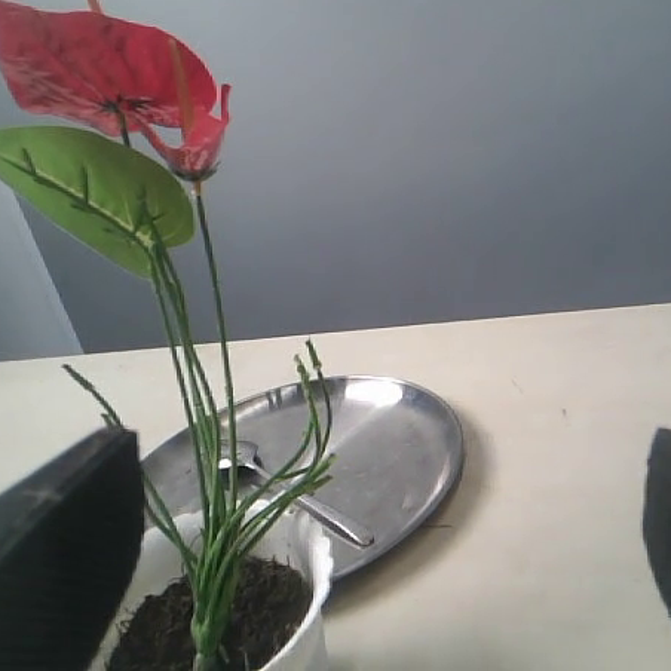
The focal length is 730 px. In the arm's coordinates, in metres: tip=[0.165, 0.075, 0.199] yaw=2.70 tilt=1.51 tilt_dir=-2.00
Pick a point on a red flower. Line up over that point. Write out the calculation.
Red flower: pixel (94, 69)
Spot straight below the gripper: below the picture
Gap right in the picture ≈ -0.123 m
Gap up in the picture ≈ 0.246 m
Picture right, in the arm's axes = (cos(yaw), sin(yaw)) = (cos(2.70), sin(2.70)) = (-0.904, 0.427)
Picture up, in the arm's axes = (-sin(yaw), cos(yaw)) = (-0.427, -0.904)
Move = gap right * picture right + gap up * picture up = -0.123 * (-0.904, 0.427) + 0.246 * (-0.427, -0.904) = (0.006, -0.275) m
New position = tip + move = (0.165, 0.075) + (0.006, -0.275) = (0.171, -0.200) m
Distance to move = sqrt(0.006^2 + (-0.275)^2) = 0.275 m
Lined up to begin with (within 0.02 m)? 0.275 >= 0.02, so no
